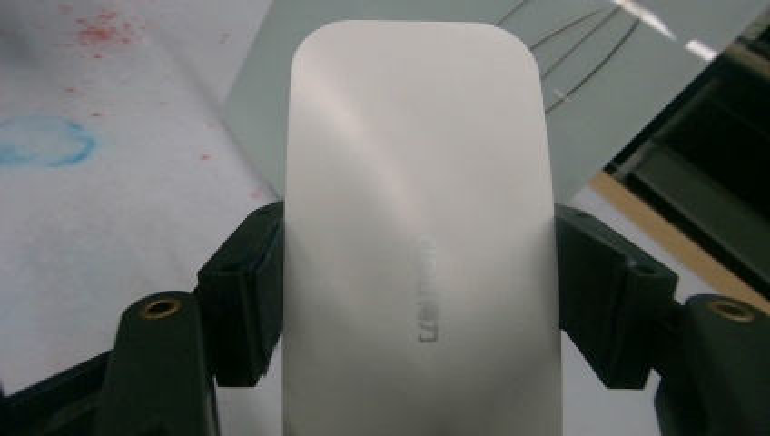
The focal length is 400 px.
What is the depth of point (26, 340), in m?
0.160
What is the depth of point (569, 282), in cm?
8.6
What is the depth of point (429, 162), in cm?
9.0
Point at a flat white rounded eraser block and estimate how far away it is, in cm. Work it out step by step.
Pixel: (418, 226)
Edge pixels: (286, 227), (554, 227)
Apparent size = 554 - 286 = 268 px
Physical size ≈ 6.1 cm
Distance from the camera = focal length × physical size / apparent size = 400 × 6.1 / 268 = 9.1 cm
